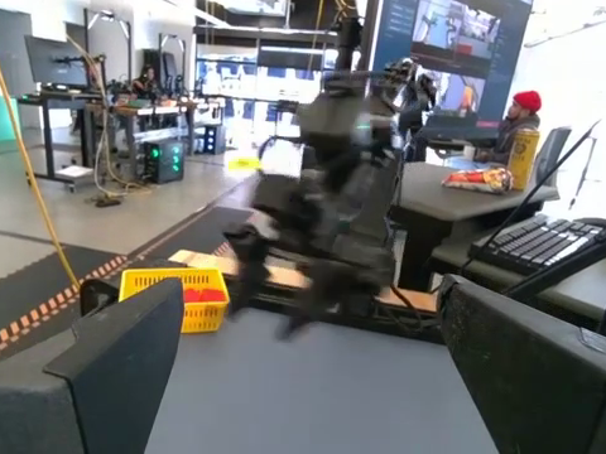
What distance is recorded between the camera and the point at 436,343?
63.6cm

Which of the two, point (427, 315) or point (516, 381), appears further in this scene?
point (427, 315)

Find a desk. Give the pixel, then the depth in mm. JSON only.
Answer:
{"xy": [471, 202], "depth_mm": 958}

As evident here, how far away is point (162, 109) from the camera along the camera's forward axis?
4.823m

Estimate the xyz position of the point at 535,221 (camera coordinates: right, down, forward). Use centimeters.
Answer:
(56.3, -1.4, 103.3)

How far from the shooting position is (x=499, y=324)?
0.085 meters

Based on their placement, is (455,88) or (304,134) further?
(455,88)

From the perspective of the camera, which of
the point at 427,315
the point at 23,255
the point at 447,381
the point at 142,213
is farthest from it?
the point at 142,213

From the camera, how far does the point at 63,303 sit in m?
2.077

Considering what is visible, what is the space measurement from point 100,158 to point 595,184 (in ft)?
16.388

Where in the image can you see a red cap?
(530, 98)

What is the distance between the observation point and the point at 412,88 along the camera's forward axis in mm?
543

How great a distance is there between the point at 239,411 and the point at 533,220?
897mm

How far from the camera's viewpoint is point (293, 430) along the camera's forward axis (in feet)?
1.440

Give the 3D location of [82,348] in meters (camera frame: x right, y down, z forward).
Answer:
(-0.037, 0.020, 0.065)

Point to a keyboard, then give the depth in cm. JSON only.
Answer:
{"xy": [548, 242], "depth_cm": 87.4}

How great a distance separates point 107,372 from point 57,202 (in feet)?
13.855

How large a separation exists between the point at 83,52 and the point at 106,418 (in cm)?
485.6

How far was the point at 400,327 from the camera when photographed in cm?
64.4

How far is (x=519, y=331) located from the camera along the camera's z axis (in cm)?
7.9
